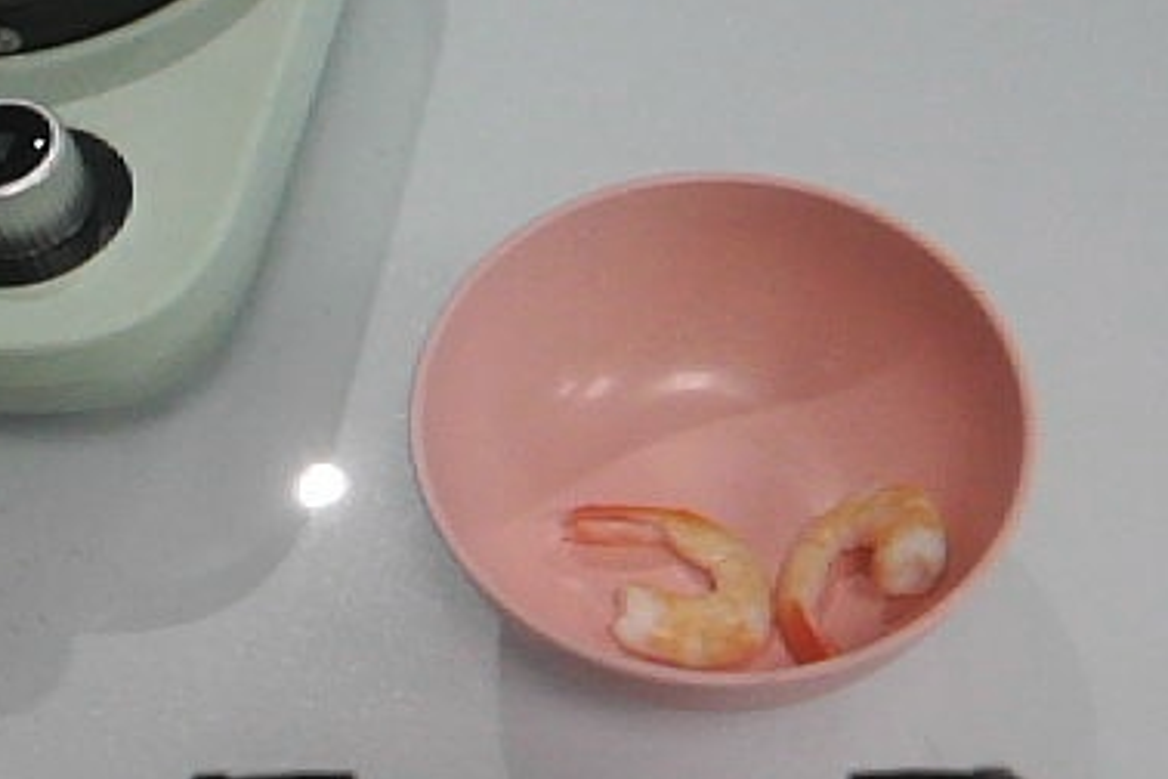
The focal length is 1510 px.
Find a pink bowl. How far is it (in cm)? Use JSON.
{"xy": [746, 350], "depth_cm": 37.9}
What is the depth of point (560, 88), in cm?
45.9
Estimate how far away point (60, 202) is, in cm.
34.6
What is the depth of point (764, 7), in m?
0.475
